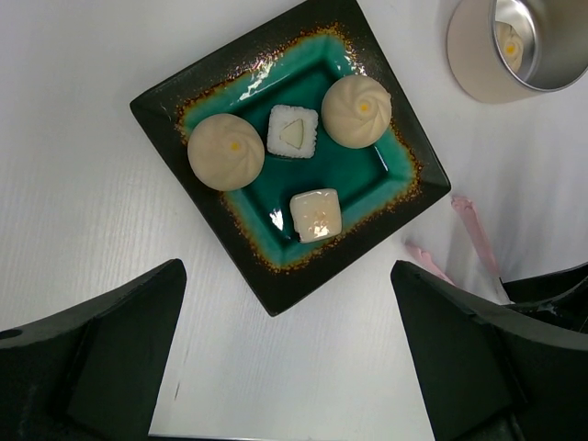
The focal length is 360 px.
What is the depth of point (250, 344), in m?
0.328
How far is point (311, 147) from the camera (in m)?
0.291
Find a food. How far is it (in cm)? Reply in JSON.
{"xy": [225, 146], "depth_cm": 26.0}
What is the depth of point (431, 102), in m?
0.348
